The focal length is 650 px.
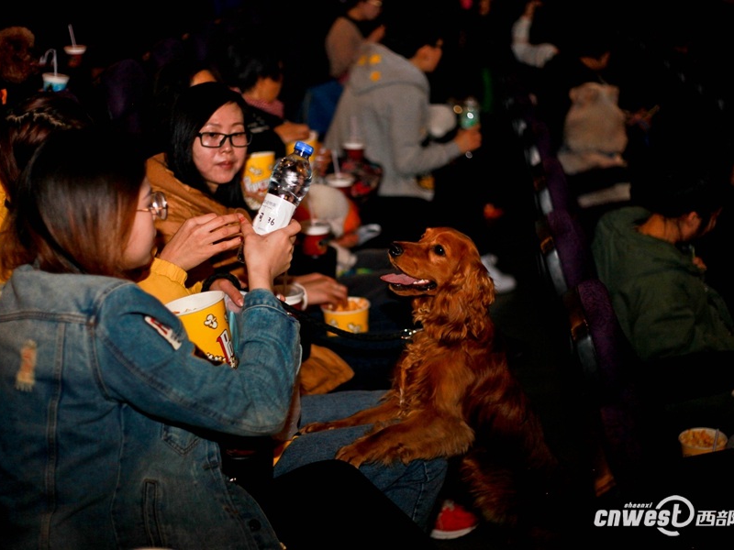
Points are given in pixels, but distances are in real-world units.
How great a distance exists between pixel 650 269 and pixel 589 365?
818mm

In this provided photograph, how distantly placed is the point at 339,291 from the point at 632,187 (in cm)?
142

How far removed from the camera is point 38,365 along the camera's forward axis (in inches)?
44.9

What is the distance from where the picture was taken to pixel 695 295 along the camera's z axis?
8.31 ft

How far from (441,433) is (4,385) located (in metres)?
1.27

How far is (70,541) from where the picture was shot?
48.3 inches

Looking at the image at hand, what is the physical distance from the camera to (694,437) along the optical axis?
2.34 m

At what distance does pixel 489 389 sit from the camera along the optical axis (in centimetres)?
214

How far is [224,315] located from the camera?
157 cm

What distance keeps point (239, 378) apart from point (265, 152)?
1806 millimetres

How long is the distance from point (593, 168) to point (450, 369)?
306 cm

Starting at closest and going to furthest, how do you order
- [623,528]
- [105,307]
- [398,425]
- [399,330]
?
[105,307] → [623,528] → [398,425] → [399,330]

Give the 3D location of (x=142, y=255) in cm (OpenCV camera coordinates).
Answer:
(-45, -4, 130)

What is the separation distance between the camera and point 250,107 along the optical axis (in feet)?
10.8

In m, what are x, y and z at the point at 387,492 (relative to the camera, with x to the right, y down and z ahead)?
(0.06, 0.62, 1.85)

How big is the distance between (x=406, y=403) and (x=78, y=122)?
1.43 m

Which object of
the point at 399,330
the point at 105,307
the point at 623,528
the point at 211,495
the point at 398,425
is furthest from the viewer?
the point at 399,330

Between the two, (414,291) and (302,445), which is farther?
(414,291)

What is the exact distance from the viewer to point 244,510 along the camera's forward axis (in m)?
1.41

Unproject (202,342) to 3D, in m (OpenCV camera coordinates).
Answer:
(-0.39, 0.16, 1.51)

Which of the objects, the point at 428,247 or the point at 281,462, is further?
the point at 428,247

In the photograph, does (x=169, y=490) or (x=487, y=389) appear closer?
(x=169, y=490)

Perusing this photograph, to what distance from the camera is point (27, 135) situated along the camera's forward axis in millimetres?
1941
